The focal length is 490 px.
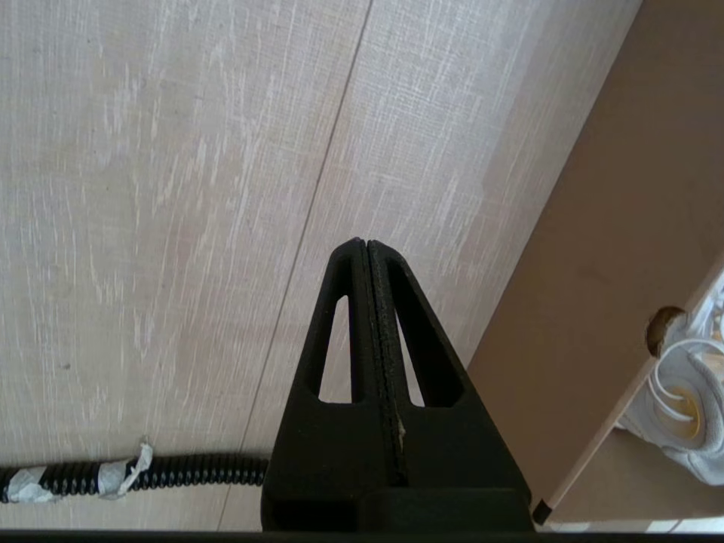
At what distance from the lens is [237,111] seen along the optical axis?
0.818ft

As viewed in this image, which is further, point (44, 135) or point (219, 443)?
point (219, 443)

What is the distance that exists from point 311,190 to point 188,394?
0.551ft

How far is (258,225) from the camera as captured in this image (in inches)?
11.22

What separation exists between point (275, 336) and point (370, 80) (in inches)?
6.73

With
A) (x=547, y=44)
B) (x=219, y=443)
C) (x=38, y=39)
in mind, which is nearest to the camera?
(x=38, y=39)

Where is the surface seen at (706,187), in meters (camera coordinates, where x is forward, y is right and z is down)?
(0.237, 0.154, -0.038)

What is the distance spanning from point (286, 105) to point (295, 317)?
13.7 centimetres

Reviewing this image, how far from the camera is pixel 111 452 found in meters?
0.340

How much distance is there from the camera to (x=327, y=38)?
0.804ft

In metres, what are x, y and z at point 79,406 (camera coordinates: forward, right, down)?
(0.313, -0.189, 0.090)

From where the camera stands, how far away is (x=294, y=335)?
1.096ft

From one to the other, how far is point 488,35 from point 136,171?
0.198m

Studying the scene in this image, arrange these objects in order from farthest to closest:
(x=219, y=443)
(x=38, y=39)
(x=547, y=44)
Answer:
1. (x=219, y=443)
2. (x=547, y=44)
3. (x=38, y=39)

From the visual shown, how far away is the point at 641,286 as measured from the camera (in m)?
0.262

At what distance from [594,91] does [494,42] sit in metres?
0.074

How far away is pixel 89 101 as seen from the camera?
0.226 meters

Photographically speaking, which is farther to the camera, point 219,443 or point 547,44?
point 219,443

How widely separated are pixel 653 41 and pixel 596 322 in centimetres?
15.1

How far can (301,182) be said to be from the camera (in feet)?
0.915

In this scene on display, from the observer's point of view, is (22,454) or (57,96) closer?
(57,96)

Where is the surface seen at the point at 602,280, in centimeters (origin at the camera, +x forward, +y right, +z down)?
(28.5, 13.1, 0.5)

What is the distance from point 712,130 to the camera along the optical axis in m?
0.237
